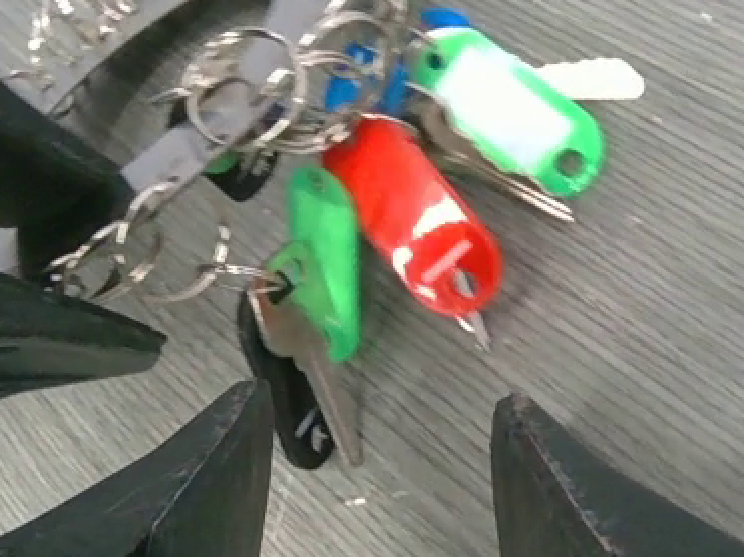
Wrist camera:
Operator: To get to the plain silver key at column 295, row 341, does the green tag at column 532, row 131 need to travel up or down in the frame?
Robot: Down.
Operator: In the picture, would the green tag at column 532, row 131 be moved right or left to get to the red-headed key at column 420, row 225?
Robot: Left.
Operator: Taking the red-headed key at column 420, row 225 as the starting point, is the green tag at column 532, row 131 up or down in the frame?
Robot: Up.
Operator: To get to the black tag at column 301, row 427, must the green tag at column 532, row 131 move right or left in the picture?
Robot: Left.
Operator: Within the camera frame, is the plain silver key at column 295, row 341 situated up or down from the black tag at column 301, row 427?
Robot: Up.
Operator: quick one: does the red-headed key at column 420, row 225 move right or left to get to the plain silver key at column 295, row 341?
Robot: Left.
